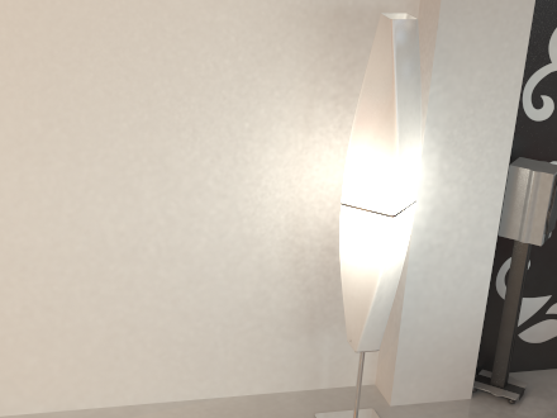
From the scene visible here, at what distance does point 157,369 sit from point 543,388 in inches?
72.6

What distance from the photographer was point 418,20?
462 centimetres

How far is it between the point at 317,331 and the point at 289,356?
0.56 feet

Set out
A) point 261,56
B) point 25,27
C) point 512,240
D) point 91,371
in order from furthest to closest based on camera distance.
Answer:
1. point 512,240
2. point 91,371
3. point 261,56
4. point 25,27

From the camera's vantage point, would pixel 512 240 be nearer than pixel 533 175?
No

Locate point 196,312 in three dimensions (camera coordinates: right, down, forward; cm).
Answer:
(-35, 45, 483)

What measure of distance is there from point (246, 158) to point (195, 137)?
0.77 ft

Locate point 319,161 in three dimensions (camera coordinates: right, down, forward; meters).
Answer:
(0.17, -0.20, 4.73)

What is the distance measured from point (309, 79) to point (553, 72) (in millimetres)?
1092

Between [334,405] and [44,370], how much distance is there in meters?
1.30

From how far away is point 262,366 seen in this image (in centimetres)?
502

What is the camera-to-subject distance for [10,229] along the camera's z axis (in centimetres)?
447

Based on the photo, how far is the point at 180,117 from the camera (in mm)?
4496

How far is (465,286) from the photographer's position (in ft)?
16.1

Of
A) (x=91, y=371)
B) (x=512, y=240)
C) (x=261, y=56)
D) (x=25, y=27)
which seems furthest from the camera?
(x=512, y=240)

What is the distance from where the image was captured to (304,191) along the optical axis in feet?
15.6

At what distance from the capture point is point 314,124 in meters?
4.67

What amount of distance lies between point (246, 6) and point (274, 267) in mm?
1123

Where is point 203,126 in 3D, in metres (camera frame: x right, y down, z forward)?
(-0.30, -0.33, 4.53)

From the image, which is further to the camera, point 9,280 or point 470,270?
point 470,270

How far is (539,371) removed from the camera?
544 centimetres

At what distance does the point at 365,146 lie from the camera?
4313mm

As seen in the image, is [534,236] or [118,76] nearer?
[118,76]
